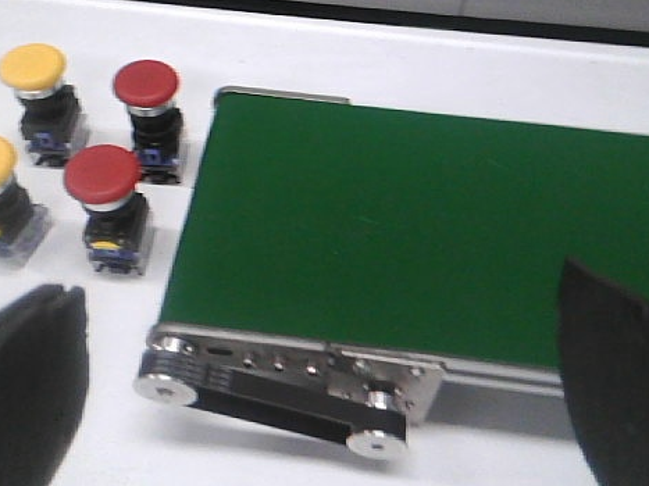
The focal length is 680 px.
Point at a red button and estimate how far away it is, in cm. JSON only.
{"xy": [145, 84], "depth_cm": 39.4}
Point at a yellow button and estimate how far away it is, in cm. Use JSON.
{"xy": [31, 67], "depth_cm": 39.8}
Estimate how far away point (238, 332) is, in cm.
29.9
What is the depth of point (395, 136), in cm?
38.4
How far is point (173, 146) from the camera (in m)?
0.42
